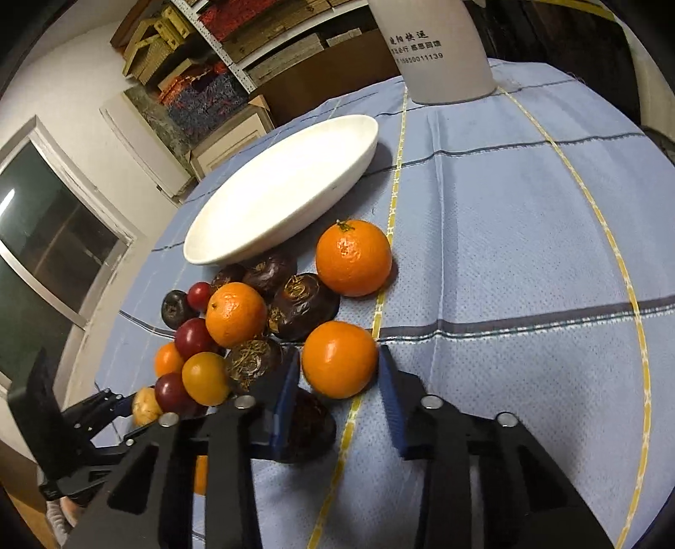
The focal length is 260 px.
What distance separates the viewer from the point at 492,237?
13.4 centimetres

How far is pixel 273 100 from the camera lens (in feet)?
3.176

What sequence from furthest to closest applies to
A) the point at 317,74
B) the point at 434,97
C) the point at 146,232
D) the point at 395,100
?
the point at 146,232 > the point at 317,74 > the point at 395,100 > the point at 434,97

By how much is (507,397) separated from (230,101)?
158.8cm

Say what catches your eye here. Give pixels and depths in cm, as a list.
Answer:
- small orange [338,358]: 10.4 cm

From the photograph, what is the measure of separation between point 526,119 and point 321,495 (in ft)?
1.165

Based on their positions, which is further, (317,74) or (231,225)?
(317,74)

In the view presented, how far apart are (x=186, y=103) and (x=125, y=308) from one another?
1.386m

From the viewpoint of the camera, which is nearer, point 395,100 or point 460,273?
point 460,273

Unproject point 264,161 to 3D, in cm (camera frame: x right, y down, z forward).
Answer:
(-11.3, -19.2, 34.9)

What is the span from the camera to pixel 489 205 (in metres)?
0.148

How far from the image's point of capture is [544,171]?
0.136 meters

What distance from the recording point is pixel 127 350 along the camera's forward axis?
31.1 cm

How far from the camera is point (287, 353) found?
0.114 metres

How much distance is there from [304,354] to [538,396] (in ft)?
0.354

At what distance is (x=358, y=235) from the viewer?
13.7cm

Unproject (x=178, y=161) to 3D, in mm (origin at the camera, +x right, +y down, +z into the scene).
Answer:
(-1003, -789, 1250)

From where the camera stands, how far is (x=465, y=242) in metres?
0.142
